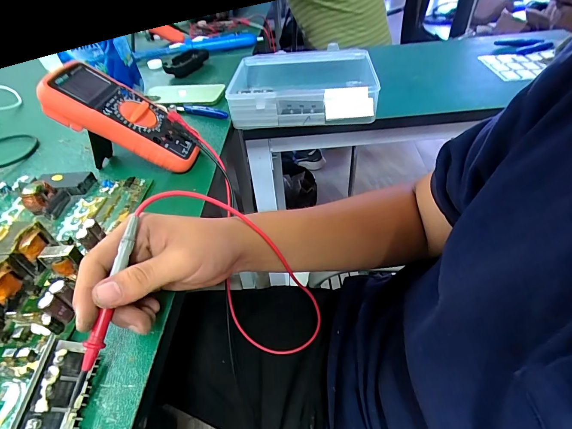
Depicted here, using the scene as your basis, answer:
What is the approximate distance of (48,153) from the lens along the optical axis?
48.9 cm

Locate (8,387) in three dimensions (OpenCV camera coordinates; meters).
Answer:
(-0.193, 0.120, 0.226)

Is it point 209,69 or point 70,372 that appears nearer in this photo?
point 70,372

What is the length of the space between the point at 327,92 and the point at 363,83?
0.19m

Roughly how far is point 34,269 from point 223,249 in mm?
190

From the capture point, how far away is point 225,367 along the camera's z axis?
0.44 meters

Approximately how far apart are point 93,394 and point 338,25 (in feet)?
3.67

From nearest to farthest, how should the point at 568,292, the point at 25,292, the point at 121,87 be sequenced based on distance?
the point at 568,292 → the point at 25,292 → the point at 121,87

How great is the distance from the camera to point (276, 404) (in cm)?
39.4

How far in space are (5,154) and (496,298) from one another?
630 mm

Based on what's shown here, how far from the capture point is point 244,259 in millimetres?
283

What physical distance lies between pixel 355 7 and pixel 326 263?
100.8cm

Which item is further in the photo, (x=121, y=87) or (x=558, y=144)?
(x=121, y=87)

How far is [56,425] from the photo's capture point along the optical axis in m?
0.20

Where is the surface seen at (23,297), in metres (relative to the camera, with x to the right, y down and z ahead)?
(-0.225, 0.071, 0.279)

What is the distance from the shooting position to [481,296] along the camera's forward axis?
0.20m

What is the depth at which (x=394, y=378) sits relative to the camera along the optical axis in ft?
0.95

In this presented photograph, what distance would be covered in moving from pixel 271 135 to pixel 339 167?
1.16 m

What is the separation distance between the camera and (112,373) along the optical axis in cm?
23.2

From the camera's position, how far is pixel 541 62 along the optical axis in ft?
2.00

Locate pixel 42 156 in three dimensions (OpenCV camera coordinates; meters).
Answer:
(-0.361, -0.086, 0.481)

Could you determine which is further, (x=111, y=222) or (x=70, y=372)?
(x=111, y=222)

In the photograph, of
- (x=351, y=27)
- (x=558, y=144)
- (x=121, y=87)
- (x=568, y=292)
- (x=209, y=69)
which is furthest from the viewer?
(x=351, y=27)
